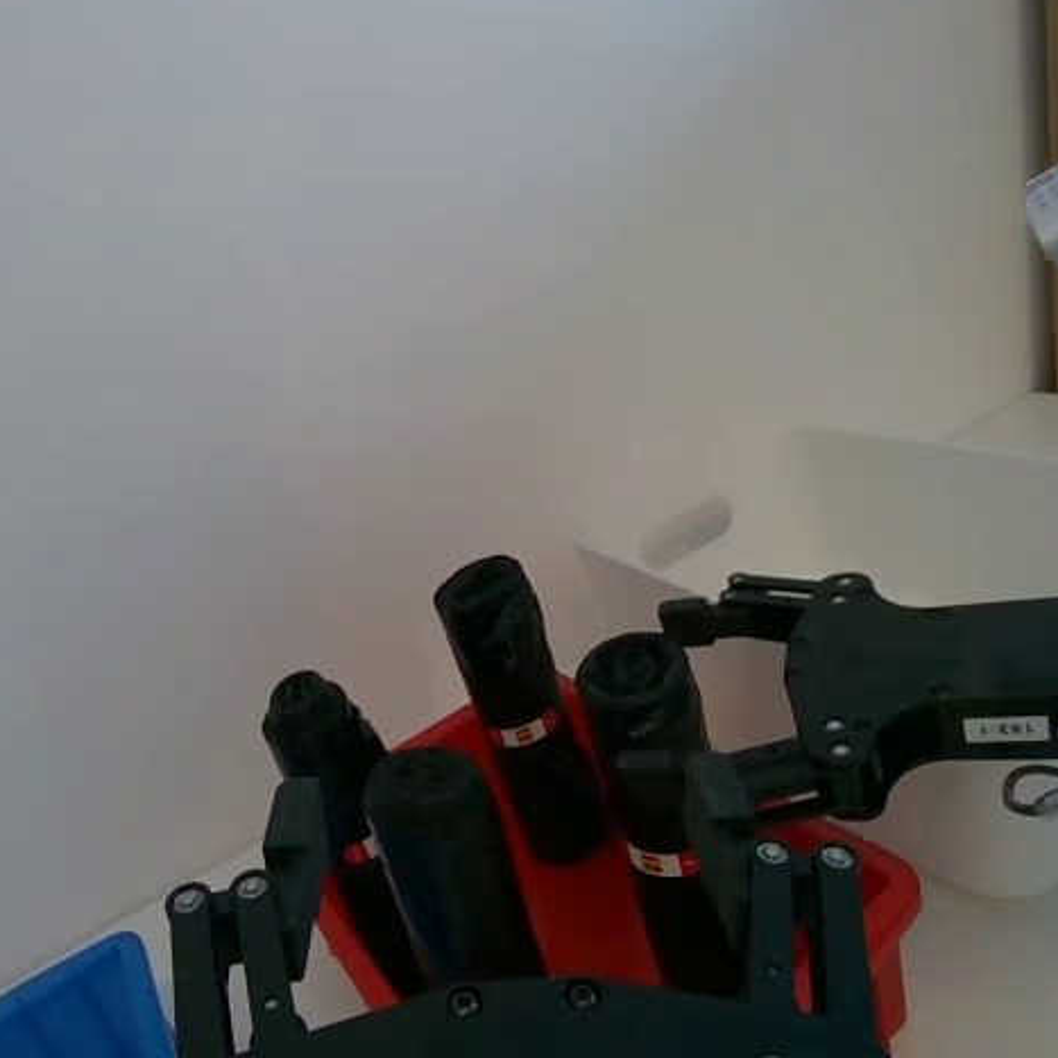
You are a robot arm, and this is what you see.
i wonder if the black roll located at (488, 606) is wider than 93 mm

no

What's the distance from my viewpoint to the black roll located at (488, 606), in millimeters? Reply in plain English.

Its depth is about 390 mm.

Is the label located at (1031, 728) nearer to the camera than the blue box, or the other way round? Reply in plain English.

The label, it seems.

how far the blue box located at (89, 1007) from the black roll located at (488, 606)
Answer in millimeters. Reply in plain English.

Estimated: 245 mm.

